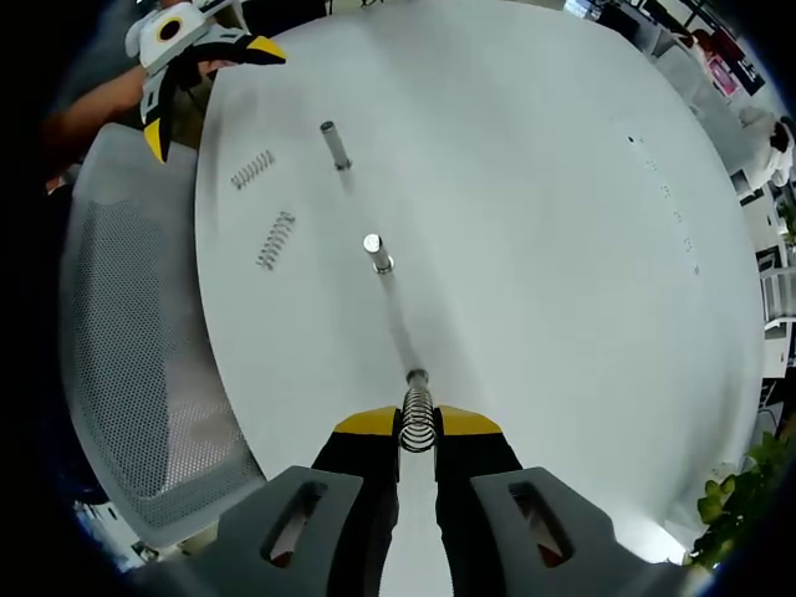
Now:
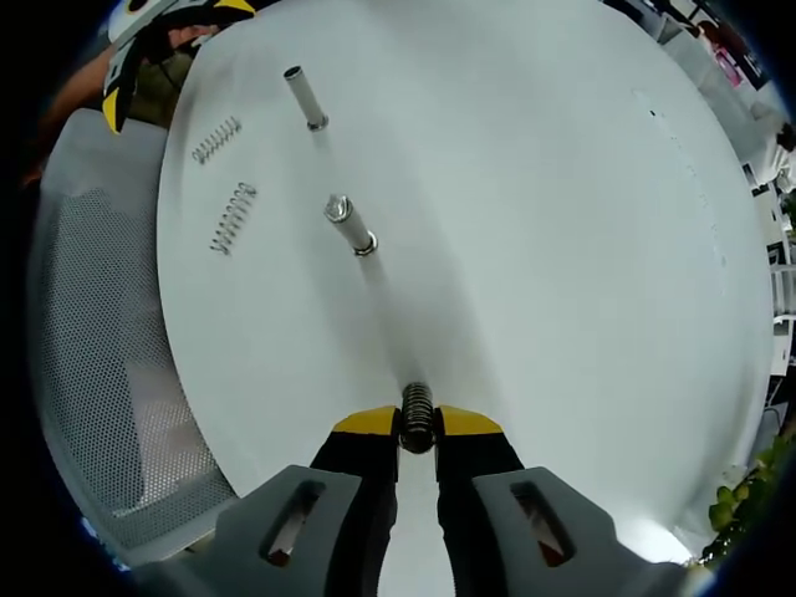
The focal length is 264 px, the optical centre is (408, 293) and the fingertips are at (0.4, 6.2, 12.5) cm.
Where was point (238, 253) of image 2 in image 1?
[281, 270]
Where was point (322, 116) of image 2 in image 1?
[347, 159]
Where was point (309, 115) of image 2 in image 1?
[336, 157]
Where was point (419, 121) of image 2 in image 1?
[426, 166]
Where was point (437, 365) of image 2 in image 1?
[439, 368]
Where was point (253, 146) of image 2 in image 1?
[287, 178]
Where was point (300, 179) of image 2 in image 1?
[332, 212]
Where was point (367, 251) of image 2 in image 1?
[386, 270]
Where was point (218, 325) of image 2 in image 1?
[263, 327]
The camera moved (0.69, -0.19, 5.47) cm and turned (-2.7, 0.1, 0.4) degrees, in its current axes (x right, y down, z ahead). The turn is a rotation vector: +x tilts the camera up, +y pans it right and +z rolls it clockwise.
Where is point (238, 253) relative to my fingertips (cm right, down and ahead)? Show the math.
Same point in image 1: (281, 270)
Lens distortion: too large to triangulate
Depth by eye ~ 15.5 cm
Right of the camera ~ -11.8 cm
Down from the camera ~ -2.8 cm
Offset = (right, down, depth) - fingertips = (-11.8, -2.8, 15.5) - (0.4, 6.2, 12.5) = (-12.2, -9.0, 3.0) cm
Would closing now pinch that exact spot? no
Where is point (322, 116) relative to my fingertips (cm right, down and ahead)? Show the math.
Same point in image 1: (347, 159)
Lens distortion: too large to triangulate
Depth by eye ~ 15.6 cm
Right of the camera ~ -6.4 cm
Down from the camera ~ -13.2 cm
Offset = (right, down, depth) - fingertips = (-6.4, -13.2, 15.6) - (0.4, 6.2, 12.5) = (-6.8, -19.4, 3.1) cm
Would closing now pinch that exact spot? no
